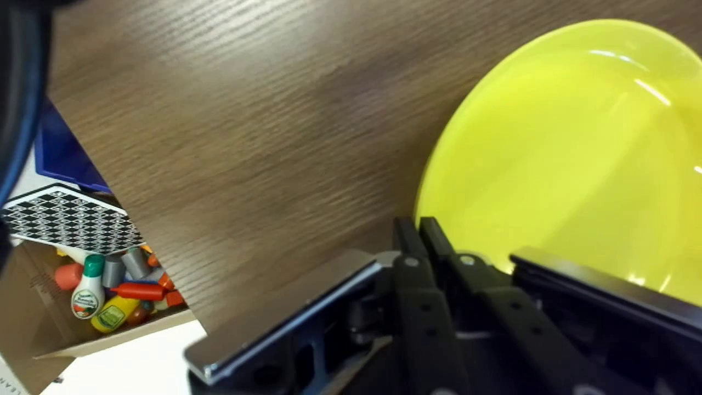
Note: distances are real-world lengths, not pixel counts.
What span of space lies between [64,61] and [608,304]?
0.834ft

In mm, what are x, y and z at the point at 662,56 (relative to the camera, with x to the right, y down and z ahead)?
(138, -63, 179)

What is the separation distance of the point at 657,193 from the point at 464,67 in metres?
0.119

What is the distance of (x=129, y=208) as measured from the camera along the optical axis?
0.227 meters

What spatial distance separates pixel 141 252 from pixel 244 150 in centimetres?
75.4

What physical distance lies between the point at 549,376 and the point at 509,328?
1.6 centimetres

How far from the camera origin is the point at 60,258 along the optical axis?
33.94 inches

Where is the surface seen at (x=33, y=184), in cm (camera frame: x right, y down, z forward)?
(-45.7, -2.0, 57.8)

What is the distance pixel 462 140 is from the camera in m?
0.185

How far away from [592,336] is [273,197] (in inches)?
6.42

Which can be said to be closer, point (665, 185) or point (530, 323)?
point (530, 323)

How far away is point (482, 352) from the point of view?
91mm

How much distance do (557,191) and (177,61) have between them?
7.96 inches

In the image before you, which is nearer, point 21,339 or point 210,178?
point 210,178

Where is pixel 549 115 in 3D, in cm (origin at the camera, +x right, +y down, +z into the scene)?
(9.3, -3.9, 19.0)

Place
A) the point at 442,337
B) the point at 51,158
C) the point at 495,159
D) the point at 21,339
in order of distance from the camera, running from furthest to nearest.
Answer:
the point at 21,339 → the point at 51,158 → the point at 495,159 → the point at 442,337

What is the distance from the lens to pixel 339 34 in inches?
7.90

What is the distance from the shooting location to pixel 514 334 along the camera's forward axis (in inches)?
3.40

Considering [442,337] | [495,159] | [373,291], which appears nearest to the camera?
[442,337]

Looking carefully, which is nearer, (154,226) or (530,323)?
(530,323)

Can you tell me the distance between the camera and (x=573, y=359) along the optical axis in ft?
0.257

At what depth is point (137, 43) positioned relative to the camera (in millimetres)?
202

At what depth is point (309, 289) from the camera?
109 millimetres
